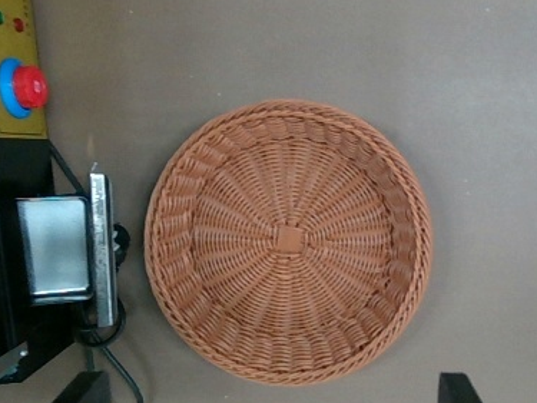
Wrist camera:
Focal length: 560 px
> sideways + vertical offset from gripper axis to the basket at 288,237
0.020 m left; 0.058 m down.
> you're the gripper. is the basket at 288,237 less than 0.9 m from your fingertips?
Yes.
